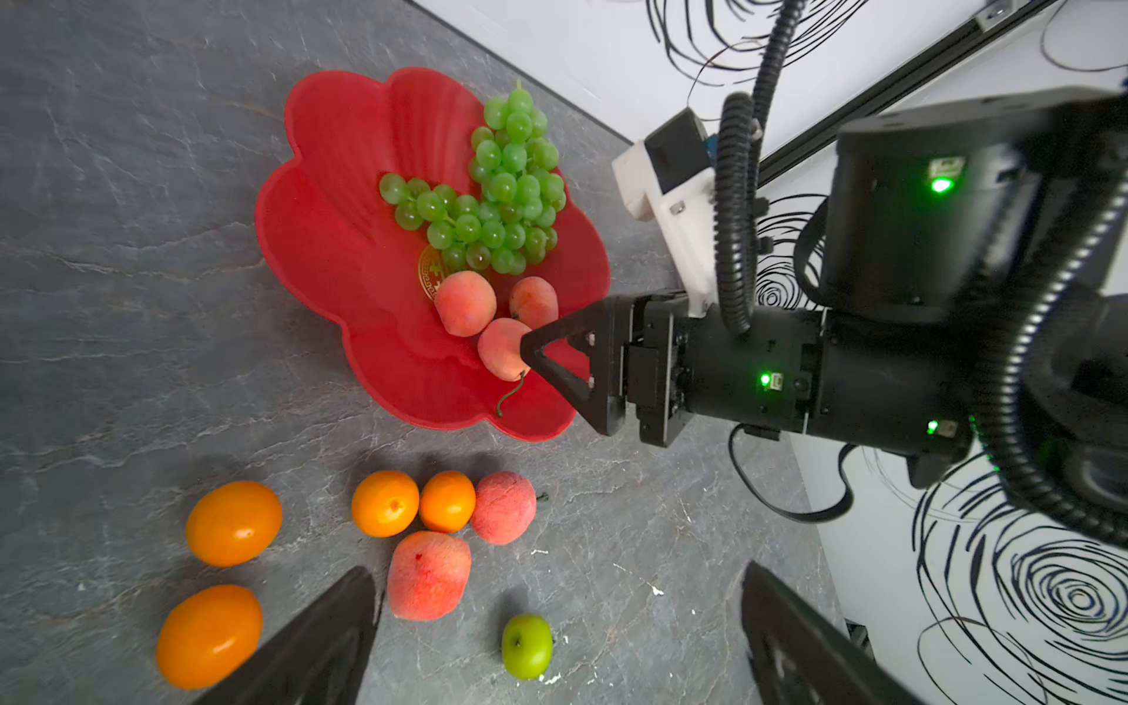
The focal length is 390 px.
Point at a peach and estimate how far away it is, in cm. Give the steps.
Pixel: (429, 574)
Edges: (389, 569), (465, 585)
Size in the image = √((465 - 389)² + (585 - 569)²) = 78 px
Real size ≈ 4.0 cm
Depth = focal length × real size / size in the image = 390 × 4.0 / 78 = 20.0 cm
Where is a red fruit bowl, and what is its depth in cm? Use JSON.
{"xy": [366, 128], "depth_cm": 25.4}
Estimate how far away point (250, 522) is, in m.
0.167
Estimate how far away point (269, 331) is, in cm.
21.6
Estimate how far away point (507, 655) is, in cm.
23.4
